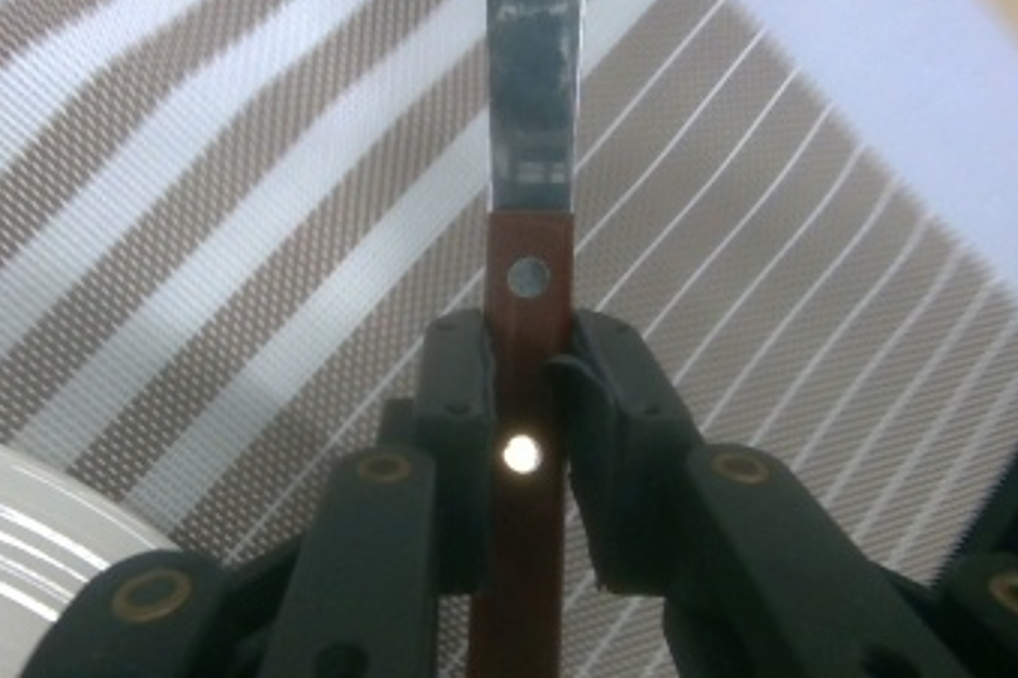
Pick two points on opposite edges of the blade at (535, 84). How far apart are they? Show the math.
Actual size ≈ 1.2 cm
Opposite edges: (490, 84), (578, 84)
Size in pixels = 578 - 490 = 88 px
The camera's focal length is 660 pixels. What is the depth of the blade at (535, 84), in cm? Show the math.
Distance = focal length × actual size / size in pixels = 660 × 1.2 / 88 = 9.0 cm
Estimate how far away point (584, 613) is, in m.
0.146
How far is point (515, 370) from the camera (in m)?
0.090
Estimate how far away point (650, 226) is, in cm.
16.0
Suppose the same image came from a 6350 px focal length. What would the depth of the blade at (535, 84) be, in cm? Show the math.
Distance = focal length × actual size / size in pixels = 6350 × 1.2 / 88 = 86.6 cm
